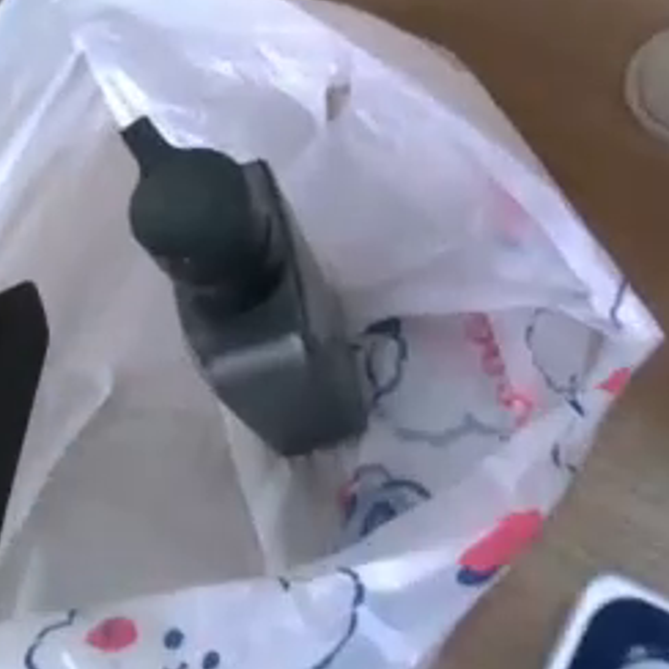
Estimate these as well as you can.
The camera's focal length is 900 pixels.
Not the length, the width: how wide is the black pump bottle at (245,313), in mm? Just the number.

40

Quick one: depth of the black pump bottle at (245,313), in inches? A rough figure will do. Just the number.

10

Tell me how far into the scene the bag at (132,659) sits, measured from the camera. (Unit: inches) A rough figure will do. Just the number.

9

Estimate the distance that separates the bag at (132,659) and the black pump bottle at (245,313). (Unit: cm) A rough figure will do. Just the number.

10

